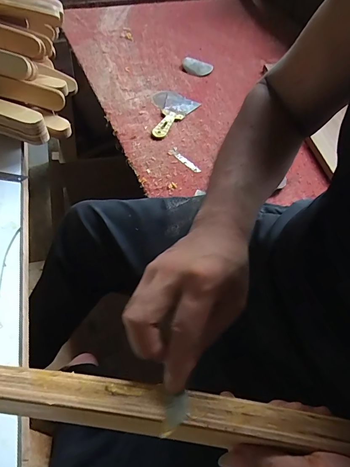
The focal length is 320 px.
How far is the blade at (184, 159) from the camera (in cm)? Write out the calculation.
Edge pixels: (170, 150), (200, 172)
True size ≈ 8.8 cm
Size in pixels = √((200 − 170)² + (172 − 150)²) = 37 px
Distance from the camera = focal length × true size / size in pixels = 320 × 8.8 / 37 = 76.1 cm
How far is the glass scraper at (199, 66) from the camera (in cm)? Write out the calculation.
Edge pixels: (181, 62), (211, 72)
True size ≈ 9.9 cm
Size in pixels = √((211 − 181)² + (72 − 62)²) = 32 px
Distance from the camera = focal length × true size / size in pixels = 320 × 9.9 / 32 = 99.0 cm
